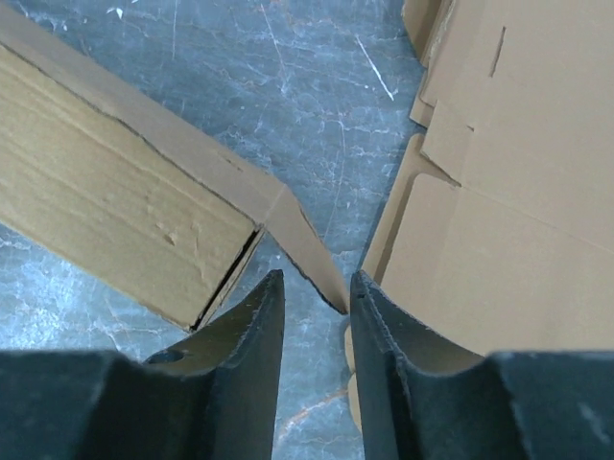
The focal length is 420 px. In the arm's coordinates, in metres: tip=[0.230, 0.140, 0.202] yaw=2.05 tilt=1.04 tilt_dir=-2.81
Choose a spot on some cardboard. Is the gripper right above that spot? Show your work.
Cardboard: pixel (47, 143)
Going straight down, the gripper lands at: (262, 284)
Gap right in the picture ~ -0.093 m
Gap up in the picture ~ 0.045 m
Picture right, in the arm's axes = (cos(yaw), sin(yaw)) = (cos(2.05), sin(2.05)) = (-0.461, 0.887)
Picture up, in the arm's axes = (-sin(yaw), cos(yaw)) = (-0.887, -0.461)
Move = gap right * picture right + gap up * picture up = -0.093 * (-0.461, 0.887) + 0.045 * (-0.887, -0.461) = (0.003, -0.103) m
New position = tip + move = (0.230, 0.140) + (0.003, -0.103) = (0.233, 0.037) m
Distance to move = sqrt(0.003**2 + (-0.103)**2) = 0.103 m
Lined up (within 0.02 m)? 0.103 >= 0.02, so no
